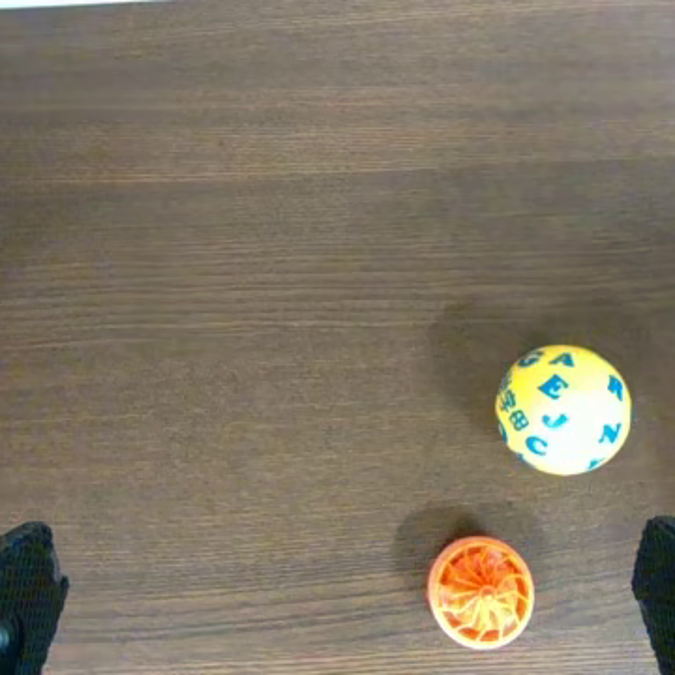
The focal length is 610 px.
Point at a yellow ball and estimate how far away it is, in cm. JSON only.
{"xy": [563, 402], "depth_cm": 28.9}
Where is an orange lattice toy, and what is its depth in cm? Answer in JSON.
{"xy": [479, 578], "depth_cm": 30.0}
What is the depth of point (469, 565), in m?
0.303
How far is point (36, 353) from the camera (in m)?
0.362
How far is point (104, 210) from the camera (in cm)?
38.8
